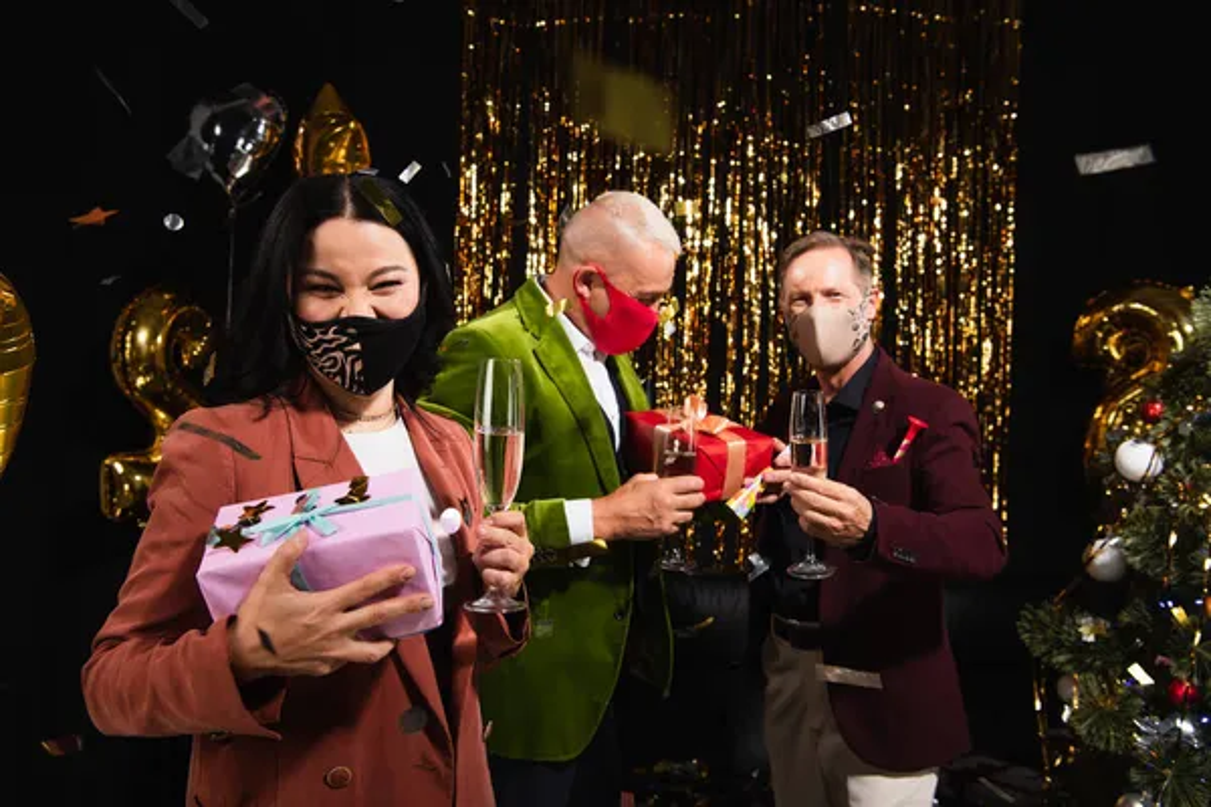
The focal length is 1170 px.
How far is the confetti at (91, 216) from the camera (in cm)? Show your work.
Edge pixels: (69, 222), (118, 212)
Real size ~ 13.8 cm
Size in pixels = sqrt((118 - 69)**2 + (222 - 212)**2) = 50 px
Distance = focal length * real size / size in pixels = 1170 * 13.8 / 50 = 322.9 cm
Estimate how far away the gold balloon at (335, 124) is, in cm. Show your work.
Edge pixels: (327, 82), (327, 174)
Real size ~ 29.6 cm
Size in pixels = 174 - 82 = 92 px
Distance = focal length * real size / size in pixels = 1170 * 29.6 / 92 = 376.4 cm
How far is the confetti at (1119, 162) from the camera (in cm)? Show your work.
Edge pixels: (1075, 166), (1154, 154)
Real size ~ 32.6 cm
Size in pixels = sqrt((1154 - 1075)**2 + (166 - 154)**2) = 80 px
Distance = focal length * real size / size in pixels = 1170 * 32.6 / 80 = 476.8 cm
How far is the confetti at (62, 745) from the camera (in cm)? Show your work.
Edge pixels: (41, 749), (83, 740)
Real size ~ 11.1 cm
Size in pixels = sqrt((83 - 41)**2 + (749 - 740)**2) = 43 px
Distance = focal length * real size / size in pixels = 1170 * 11.1 / 43 = 302.0 cm
